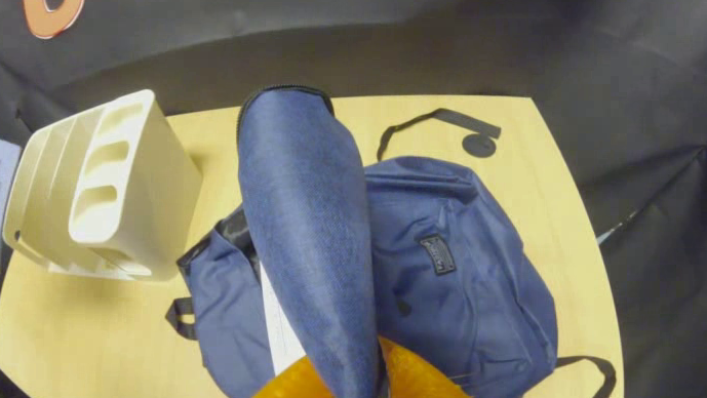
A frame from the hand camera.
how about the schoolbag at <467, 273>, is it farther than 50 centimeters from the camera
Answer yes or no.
no

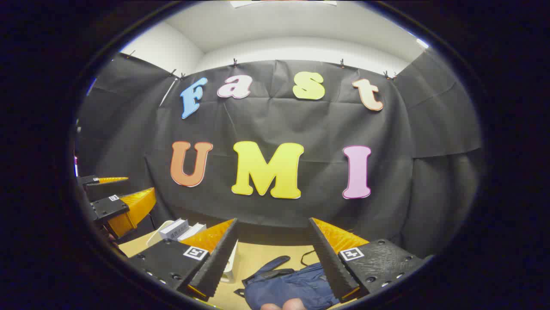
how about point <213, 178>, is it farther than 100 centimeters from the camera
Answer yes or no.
no

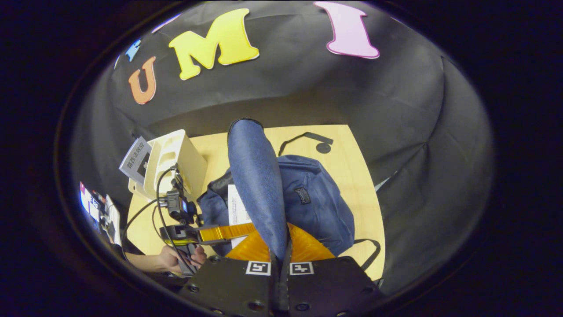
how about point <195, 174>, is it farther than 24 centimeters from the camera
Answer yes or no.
yes

